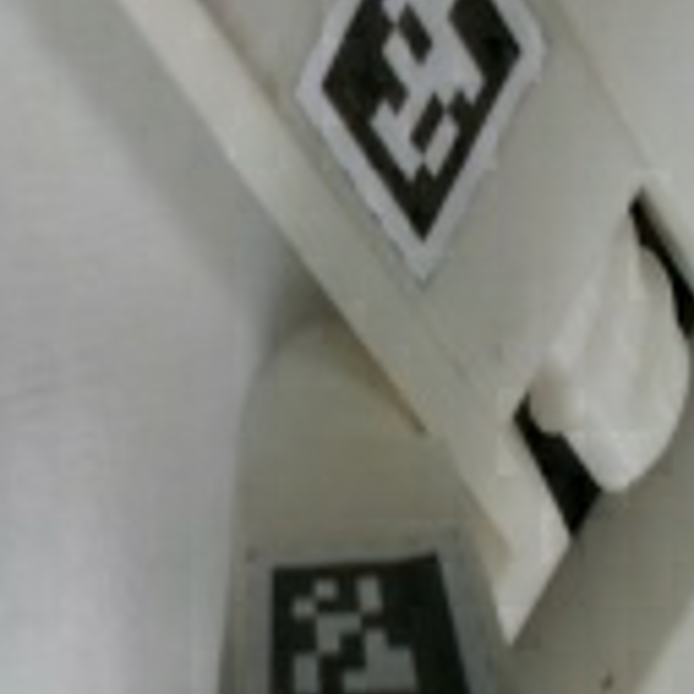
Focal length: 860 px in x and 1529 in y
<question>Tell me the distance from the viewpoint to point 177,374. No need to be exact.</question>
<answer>Roughly 6in from the viewpoint.</answer>
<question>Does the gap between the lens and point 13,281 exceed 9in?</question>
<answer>nope</answer>
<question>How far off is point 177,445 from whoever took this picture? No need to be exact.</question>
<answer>It's about 6in away.</answer>
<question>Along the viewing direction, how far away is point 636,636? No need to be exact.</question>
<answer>6in.</answer>
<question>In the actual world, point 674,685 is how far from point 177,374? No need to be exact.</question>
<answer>My estimate is 4in.</answer>
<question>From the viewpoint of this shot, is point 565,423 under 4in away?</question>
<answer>nope</answer>
